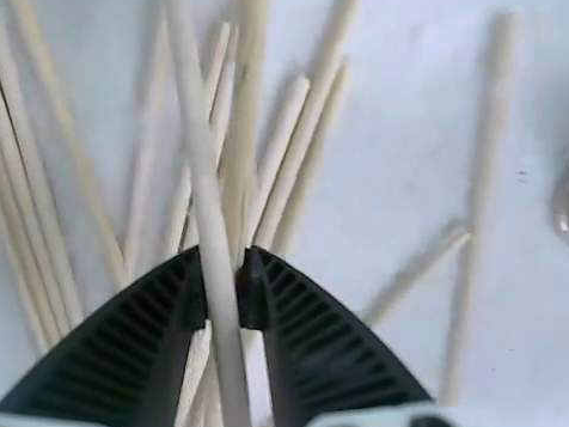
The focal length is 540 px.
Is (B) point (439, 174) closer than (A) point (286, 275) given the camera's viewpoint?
No

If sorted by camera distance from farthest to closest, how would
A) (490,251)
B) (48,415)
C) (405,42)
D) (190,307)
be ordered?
(490,251) → (405,42) → (190,307) → (48,415)

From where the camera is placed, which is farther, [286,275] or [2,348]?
[2,348]

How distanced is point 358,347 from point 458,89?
10.5cm

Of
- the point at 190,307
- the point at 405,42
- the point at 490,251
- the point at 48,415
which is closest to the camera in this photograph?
the point at 48,415

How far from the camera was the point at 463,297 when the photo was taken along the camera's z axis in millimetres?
204

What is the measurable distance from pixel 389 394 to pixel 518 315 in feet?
0.46

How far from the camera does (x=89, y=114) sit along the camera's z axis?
169 mm

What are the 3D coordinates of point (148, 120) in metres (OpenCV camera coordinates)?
(-0.043, -0.030, 0.170)

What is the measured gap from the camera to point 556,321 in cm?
20.9

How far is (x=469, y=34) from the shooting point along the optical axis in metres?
0.17

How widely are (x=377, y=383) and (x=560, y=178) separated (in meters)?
0.13

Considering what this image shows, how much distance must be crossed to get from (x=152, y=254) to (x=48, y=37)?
0.257 ft

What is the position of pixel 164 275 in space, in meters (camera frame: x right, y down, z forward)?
(-0.027, 0.014, 0.120)

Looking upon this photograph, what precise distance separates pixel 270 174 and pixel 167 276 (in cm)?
6.8

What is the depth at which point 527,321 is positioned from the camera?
20.9cm

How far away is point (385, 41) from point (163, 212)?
9.1 cm

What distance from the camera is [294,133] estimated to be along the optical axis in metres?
0.17

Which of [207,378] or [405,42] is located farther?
[207,378]

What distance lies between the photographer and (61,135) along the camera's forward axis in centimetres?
17.1

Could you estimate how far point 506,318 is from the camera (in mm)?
208

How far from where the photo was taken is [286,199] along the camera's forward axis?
18.3 cm

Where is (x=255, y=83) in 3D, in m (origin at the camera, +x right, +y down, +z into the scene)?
(-0.009, -0.040, 0.166)
